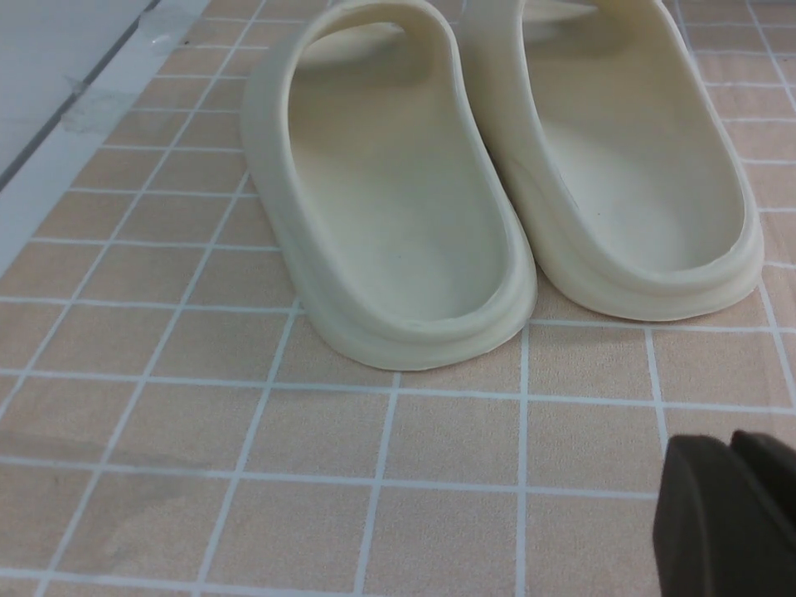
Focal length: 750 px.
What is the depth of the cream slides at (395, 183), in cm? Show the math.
Physical size ~ 9.5 cm
Opposite edges: (272, 227), (486, 151)
Size in the image = sqrt((486 - 272)**2 + (227 - 151)**2) = 227 px
Depth = focal length * physical size / size in the image = 750 * 9.5 / 227 = 31.4 cm
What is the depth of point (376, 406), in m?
0.274
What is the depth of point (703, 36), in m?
0.473
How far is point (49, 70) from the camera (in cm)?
51.0
